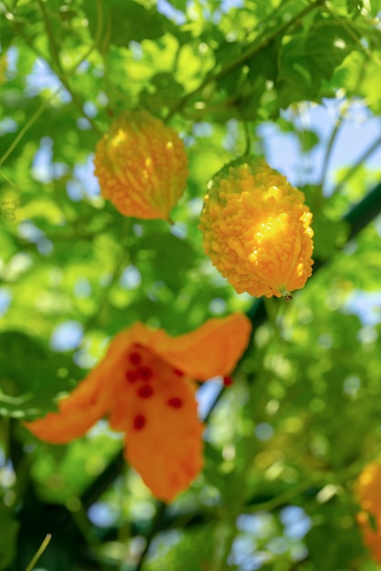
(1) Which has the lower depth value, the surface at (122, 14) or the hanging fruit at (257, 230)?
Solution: the hanging fruit at (257, 230)
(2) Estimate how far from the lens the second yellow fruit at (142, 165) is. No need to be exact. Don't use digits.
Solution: one hundred centimetres
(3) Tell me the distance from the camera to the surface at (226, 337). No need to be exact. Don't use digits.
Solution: one hundred eighteen centimetres
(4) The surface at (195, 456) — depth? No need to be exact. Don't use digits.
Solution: one hundred twenty-one centimetres
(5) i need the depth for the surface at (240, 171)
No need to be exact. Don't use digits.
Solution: ninety-four centimetres
